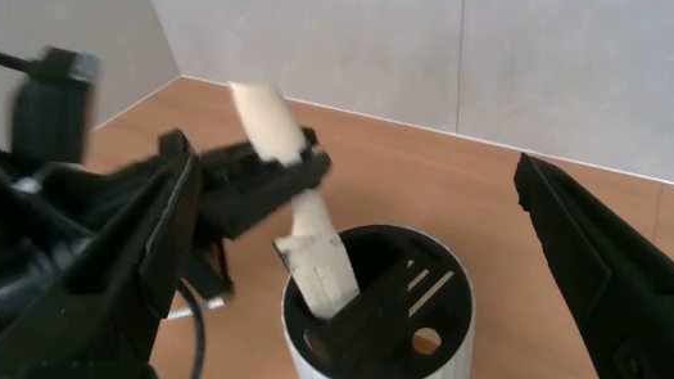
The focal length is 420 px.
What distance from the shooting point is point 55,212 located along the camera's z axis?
244mm

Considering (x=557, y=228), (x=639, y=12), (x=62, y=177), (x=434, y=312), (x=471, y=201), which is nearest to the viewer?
(x=557, y=228)

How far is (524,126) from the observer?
70.7 cm

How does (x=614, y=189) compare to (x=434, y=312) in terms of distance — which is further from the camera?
(x=614, y=189)

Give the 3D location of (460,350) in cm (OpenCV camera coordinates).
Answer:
(8.7, 11.3, 30.1)

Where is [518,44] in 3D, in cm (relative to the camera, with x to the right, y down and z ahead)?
(26.9, -21.6, 62.3)

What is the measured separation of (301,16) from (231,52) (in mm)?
269

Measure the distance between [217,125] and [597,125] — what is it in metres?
0.75

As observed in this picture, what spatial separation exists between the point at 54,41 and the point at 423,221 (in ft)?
2.79

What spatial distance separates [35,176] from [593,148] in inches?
28.32

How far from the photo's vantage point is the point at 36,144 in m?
0.23

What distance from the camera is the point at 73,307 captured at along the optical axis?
2.93 inches

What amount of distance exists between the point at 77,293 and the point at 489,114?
2.417 feet

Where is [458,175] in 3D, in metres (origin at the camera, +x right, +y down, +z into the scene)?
(0.212, -0.025, 0.735)

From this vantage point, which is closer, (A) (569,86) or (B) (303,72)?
(A) (569,86)

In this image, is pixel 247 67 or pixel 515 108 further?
pixel 247 67

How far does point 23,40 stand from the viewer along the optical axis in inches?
32.75

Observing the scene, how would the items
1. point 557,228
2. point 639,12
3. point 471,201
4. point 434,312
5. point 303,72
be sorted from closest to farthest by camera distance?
point 557,228, point 434,312, point 639,12, point 471,201, point 303,72

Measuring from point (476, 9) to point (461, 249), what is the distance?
35.7cm

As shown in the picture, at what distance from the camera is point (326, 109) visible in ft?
3.12

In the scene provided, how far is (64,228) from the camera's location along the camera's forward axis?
0.25 metres

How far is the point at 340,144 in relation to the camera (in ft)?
2.78

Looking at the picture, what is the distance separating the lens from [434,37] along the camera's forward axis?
689 millimetres
